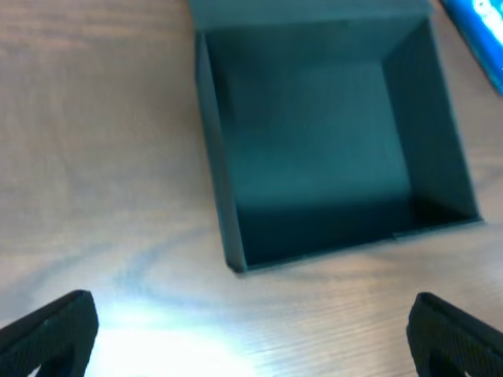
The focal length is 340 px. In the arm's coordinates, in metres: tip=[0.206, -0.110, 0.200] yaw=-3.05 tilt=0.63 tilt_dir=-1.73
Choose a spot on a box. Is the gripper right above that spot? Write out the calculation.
Box: at (339, 169)
Where the gripper would land: (204, 262)
Gap right in the picture ≈ 0.129 m
Gap up in the picture ≈ 0.090 m
Picture right, in the arm's axes = (cos(yaw), sin(yaw)) = (cos(-3.05), sin(-3.05)) = (-0.996, -0.091)
Picture up, in the arm's axes = (-sin(yaw), cos(yaw)) = (0.091, -0.996)
Move = gap right × picture right + gap up × picture up = 0.129 × (-0.996, -0.091) + 0.090 × (0.091, -0.996) = (-0.120, -0.101) m
Target = tip + move = (0.206, -0.110) + (-0.120, -0.101) = (0.086, -0.211) m
Length of the move = √((-0.120)² + (-0.101)²) = 0.157 m
Lined up (within 0.02 m)? 0.157 ≥ 0.02, so no
